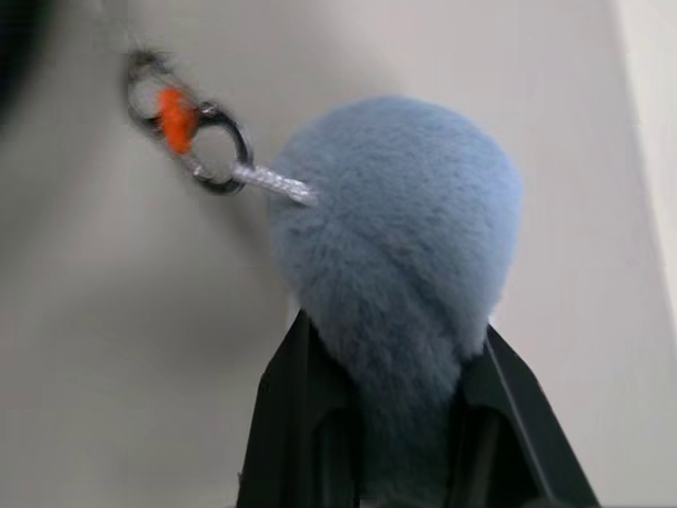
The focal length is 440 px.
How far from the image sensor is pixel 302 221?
0.071 metres

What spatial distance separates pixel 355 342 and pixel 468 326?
0.055 feet

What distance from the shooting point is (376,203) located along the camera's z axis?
0.220 ft

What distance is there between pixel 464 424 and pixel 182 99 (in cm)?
8.2

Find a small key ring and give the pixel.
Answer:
(191, 128)

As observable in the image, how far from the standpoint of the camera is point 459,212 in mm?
66

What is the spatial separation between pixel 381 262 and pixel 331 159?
0.067ft

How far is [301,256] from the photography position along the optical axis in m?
0.069

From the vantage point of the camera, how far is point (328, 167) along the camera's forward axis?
7.3 cm

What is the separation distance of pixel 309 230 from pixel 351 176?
1.1cm

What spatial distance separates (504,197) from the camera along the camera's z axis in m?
0.073

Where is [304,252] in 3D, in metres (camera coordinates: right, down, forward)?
(-0.005, 0.000, 0.069)

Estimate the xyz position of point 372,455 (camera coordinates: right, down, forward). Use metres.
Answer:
(0.005, 0.031, 0.067)

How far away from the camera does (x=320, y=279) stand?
2.64 inches

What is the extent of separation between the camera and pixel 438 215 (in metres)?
0.065

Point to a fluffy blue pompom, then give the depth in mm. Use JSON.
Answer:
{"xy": [392, 237], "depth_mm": 65}
